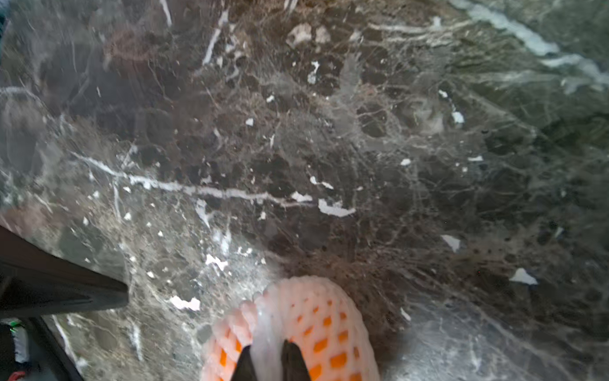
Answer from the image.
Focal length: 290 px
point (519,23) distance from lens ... 14 centimeters.
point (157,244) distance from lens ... 23 centimeters.
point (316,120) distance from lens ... 18 centimeters.
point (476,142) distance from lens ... 15 centimeters.
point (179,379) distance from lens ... 21 centimeters.
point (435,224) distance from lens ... 15 centimeters.
